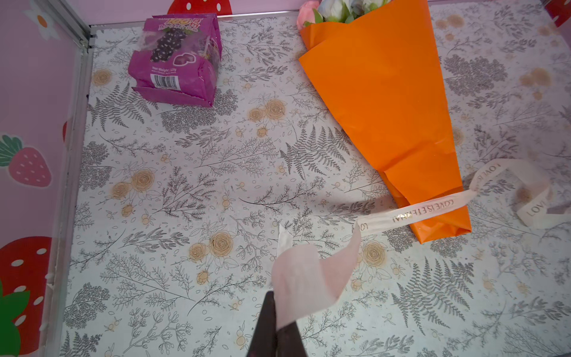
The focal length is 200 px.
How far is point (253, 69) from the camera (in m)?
0.431
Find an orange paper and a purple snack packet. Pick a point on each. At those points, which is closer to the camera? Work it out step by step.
Orange paper: at (371, 63), depth ≈ 40.1 cm
Purple snack packet: at (173, 65), depth ≈ 34.6 cm
Comparison: 34.6 < 40.1
Closer: purple snack packet
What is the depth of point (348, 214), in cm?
35.7
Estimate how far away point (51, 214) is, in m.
0.369
